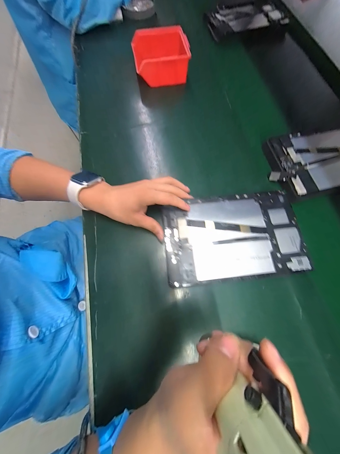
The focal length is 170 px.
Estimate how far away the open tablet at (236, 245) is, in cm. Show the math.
Opposite edges: (164, 247), (299, 228)
Real size ≈ 24.0 cm
Size in the image = √((299 - 164)² + (247 - 228)²) = 136 px
Distance from the camera = focal length × real size / size in the image = 170 × 24.0 / 136 = 30.0 cm
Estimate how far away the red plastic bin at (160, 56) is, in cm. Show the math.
Opposite edges: (160, 27), (160, 87)
Real size ≈ 15.9 cm
Size in the image = 87 - 27 = 60 px
Distance from the camera = focal length × real size / size in the image = 170 × 15.9 / 60 = 45.0 cm
